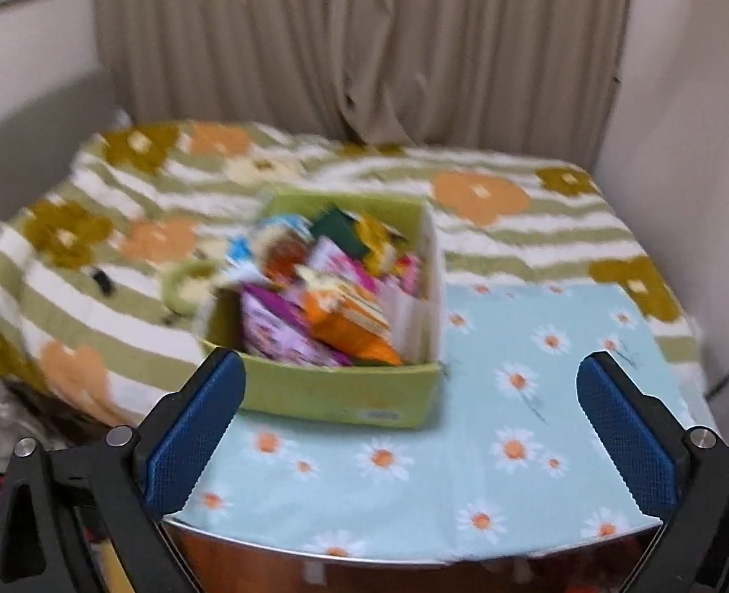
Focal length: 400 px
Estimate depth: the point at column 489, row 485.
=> About 391 millimeters.
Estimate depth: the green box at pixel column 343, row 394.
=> About 398 millimeters.
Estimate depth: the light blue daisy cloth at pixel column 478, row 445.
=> About 428 millimeters.
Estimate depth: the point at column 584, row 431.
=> About 425 millimeters.
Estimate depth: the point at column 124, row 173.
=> About 1052 millimeters.
